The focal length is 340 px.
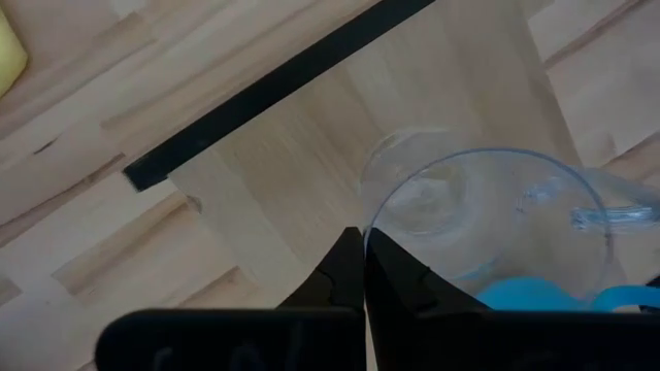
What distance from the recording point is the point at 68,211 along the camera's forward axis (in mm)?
299

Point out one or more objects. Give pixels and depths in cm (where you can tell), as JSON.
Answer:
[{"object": "shelf", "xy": [299, 176], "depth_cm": 17.3}, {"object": "blue mug", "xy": [536, 297]}, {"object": "glass cup", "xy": [485, 223]}]

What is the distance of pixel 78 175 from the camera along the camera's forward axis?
0.294 meters

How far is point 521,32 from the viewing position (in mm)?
184

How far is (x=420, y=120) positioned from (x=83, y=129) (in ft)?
0.934

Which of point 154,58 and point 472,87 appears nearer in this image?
point 472,87

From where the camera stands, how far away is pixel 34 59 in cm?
27.1

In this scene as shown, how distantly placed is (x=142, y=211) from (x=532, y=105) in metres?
0.324

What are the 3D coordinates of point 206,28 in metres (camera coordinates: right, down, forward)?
(-0.109, -0.139, 0.286)

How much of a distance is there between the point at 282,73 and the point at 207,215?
0.083 meters

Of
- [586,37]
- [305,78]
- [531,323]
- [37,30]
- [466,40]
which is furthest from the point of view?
[586,37]

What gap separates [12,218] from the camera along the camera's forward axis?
0.962 ft

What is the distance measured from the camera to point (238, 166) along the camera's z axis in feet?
0.545

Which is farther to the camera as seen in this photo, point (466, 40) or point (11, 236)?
point (11, 236)

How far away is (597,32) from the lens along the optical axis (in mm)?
340

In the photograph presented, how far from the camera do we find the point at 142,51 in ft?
0.926

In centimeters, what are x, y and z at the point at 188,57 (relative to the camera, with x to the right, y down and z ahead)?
(-12.6, -11.5, 28.8)

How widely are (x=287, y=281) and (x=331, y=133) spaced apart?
0.278 ft
